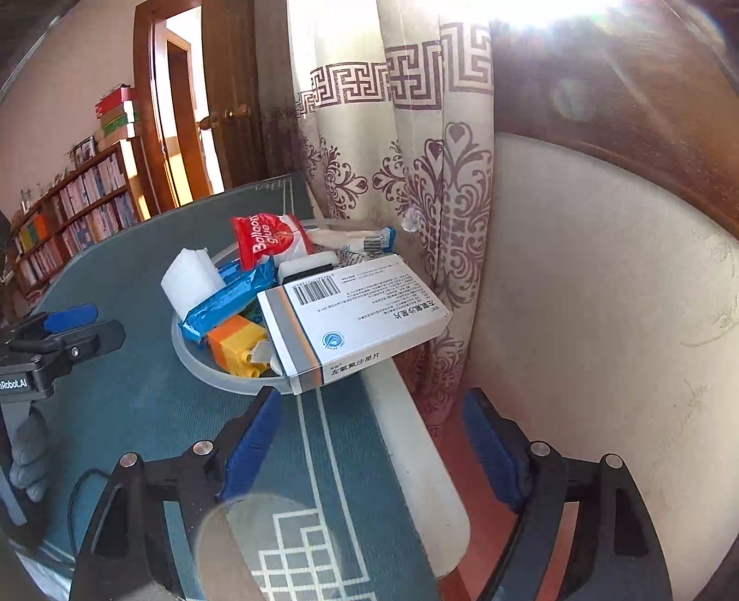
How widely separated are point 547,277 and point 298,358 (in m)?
0.157

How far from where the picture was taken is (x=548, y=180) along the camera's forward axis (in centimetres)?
12.7

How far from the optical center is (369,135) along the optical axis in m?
0.266

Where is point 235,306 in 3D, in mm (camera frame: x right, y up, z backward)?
(-102, 5, -200)

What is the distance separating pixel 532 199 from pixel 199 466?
0.205m

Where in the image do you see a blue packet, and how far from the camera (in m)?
(227, 298), 0.197 m

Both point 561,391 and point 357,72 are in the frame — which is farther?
point 357,72

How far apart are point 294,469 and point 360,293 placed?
0.116m

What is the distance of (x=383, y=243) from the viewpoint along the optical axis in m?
0.242

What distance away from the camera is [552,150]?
11.3 centimetres

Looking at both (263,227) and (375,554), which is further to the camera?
(263,227)

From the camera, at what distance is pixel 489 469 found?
3.07 inches

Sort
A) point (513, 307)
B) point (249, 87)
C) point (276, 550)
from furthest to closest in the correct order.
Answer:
point (249, 87)
point (513, 307)
point (276, 550)

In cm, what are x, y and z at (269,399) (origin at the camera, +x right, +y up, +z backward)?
(-3.8, -3.3, -10.0)

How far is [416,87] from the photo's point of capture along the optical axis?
13.7 cm

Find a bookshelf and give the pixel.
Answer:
[69,208]

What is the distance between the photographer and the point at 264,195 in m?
0.525

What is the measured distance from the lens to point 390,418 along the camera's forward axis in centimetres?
17.4

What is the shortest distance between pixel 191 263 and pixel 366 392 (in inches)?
6.73

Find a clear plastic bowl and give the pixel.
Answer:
(203, 366)

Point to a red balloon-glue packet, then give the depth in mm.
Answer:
[259, 241], 221 mm
